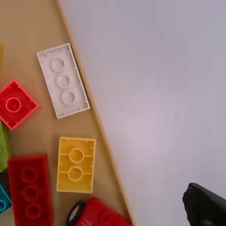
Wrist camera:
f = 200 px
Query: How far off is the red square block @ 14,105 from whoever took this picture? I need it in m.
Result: It's about 0.172 meters away.
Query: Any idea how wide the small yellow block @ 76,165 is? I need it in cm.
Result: About 3.2 centimeters across.
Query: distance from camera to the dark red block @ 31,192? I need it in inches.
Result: The dark red block @ 31,192 sits about 6.8 inches away.
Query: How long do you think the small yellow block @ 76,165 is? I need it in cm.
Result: About 4.7 centimeters, I think.
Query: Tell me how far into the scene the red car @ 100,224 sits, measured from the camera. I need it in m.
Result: Roughly 0.171 meters.
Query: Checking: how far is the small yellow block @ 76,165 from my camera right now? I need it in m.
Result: Looks like 0.174 meters.
